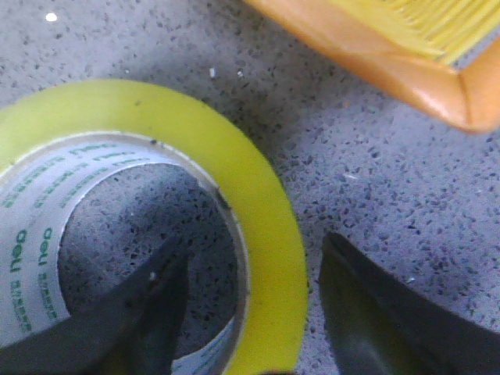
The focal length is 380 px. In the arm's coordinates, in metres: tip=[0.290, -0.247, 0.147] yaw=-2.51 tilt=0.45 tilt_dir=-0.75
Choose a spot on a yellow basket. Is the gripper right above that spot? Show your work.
Yellow basket: pixel (401, 44)
Spot straight below the gripper: (249, 281)
Offset right in the picture: about 0.034 m
Offset up in the picture: about 0.059 m
Picture right, in the arm's axes = (cos(yaw), sin(yaw)) = (cos(-2.51), sin(-2.51)) = (-0.807, -0.590)
Picture up, in the arm's axes = (-sin(yaw), cos(yaw)) = (0.590, -0.807)
Move = offset right * picture right + offset up * picture up = 0.034 * (-0.807, -0.590) + 0.059 * (0.590, -0.807) = (0.007, -0.068) m
Target = tip + move = (0.290, -0.247) + (0.007, -0.068) = (0.297, -0.315) m
Length of the move = sqrt(0.007^2 + (-0.068)^2) = 0.068 m
Lined up (within 0.02 m)? 0.068 >= 0.02, so no
